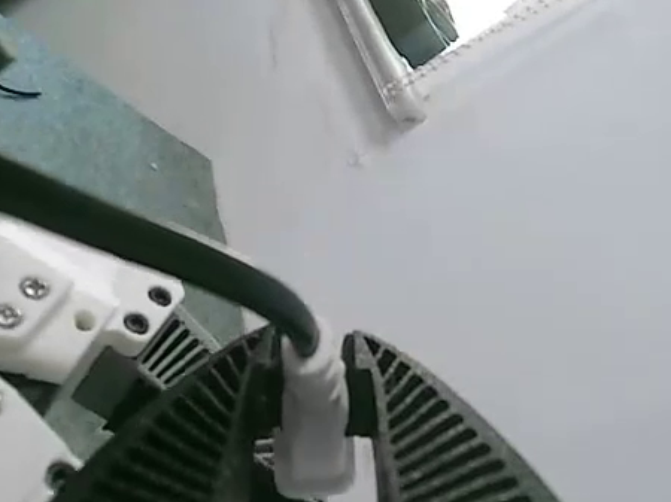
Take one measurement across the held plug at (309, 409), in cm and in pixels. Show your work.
True size ≈ 1.1 cm
Edges: (282, 409), (348, 409)
Apparent size = 348 − 282 = 66 px
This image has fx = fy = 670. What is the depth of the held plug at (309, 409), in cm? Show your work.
Depth = focal length × true size ÷ apparent size = 670 × 1.1 ÷ 66 = 11.2 cm
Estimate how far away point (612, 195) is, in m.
0.57
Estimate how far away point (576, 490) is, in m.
0.49
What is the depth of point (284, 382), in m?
0.12
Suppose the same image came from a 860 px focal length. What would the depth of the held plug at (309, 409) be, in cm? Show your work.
Depth = focal length × true size ÷ apparent size = 860 × 1.1 ÷ 66 = 14.3 cm
